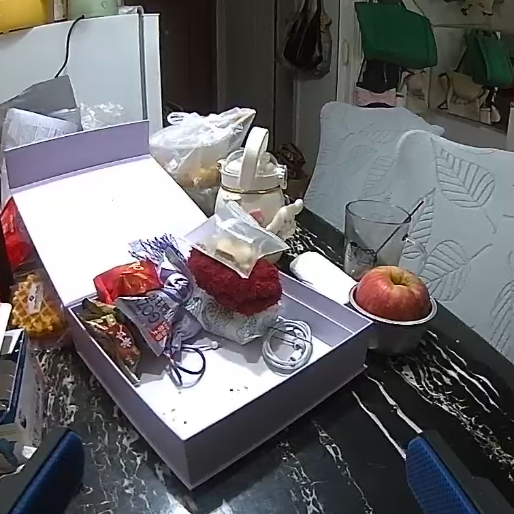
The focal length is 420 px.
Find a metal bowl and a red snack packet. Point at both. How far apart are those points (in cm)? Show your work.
Metal bowl: at (392, 335), depth ≈ 40.2 cm
Red snack packet: at (135, 278), depth ≈ 41.2 cm
Gap in the image plane ≈ 26.6 cm
Depth gap = 41.2 - 40.2 = 1.0 cm
Distance = √(gap in the image plane² + depth gap²) = √(26.6² + 1.0²) = 26.6 cm
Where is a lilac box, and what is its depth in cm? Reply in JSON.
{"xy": [90, 195], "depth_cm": 50.9}
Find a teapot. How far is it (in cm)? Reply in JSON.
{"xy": [252, 179], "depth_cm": 50.5}
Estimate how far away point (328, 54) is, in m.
1.923
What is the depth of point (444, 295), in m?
0.608
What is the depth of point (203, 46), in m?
3.325
